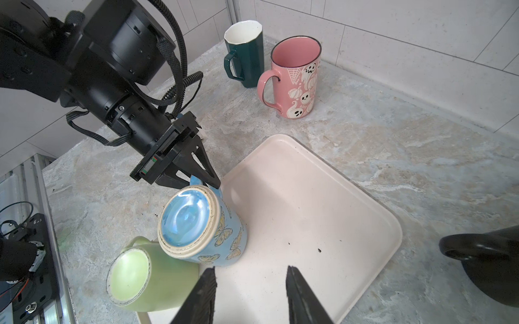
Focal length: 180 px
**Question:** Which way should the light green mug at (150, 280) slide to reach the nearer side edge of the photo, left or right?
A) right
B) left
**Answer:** B

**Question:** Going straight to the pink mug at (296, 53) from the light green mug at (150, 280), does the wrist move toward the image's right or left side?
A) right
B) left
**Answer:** A

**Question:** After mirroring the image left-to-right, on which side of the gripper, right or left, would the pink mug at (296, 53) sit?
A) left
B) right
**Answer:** A

